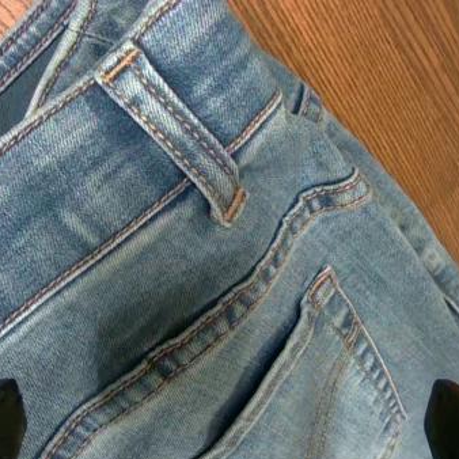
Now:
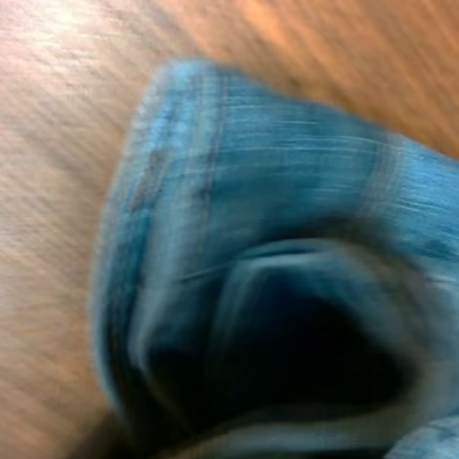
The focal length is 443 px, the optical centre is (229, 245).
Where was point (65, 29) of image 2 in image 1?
out of view
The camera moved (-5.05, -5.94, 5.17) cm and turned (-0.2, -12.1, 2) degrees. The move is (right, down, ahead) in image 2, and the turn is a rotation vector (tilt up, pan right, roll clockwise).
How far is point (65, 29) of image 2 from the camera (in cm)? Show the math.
Same point in image 1: out of view, so can't triangulate
Depth ≈ 7.7 cm
